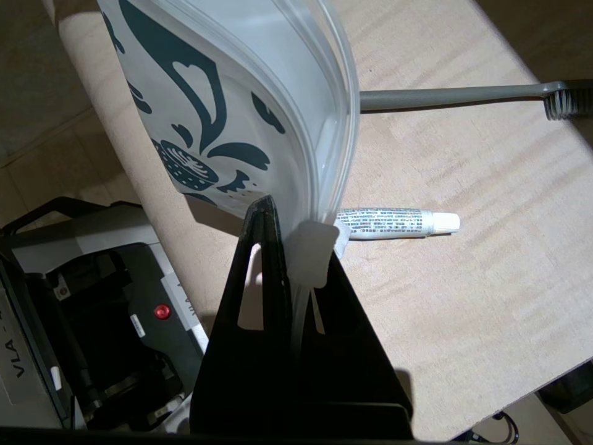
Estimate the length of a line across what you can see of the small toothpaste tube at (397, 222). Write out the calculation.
Real size ≈ 5.4 cm
Endpoints: (343, 224), (459, 221)
Apparent size = √((459 − 343)² + (224 − 221)²) = 116 px
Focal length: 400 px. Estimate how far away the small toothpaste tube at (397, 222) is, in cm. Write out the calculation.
Depth = focal length × real size ÷ apparent size = 400 × 5.4 ÷ 116 = 18.6 cm
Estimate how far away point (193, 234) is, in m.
0.20
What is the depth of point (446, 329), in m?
0.18
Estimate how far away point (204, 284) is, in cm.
20.2
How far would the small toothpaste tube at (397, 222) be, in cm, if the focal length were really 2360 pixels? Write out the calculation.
Depth = focal length × real size ÷ apparent size = 2360 × 5.4 ÷ 116 = 109.9 cm
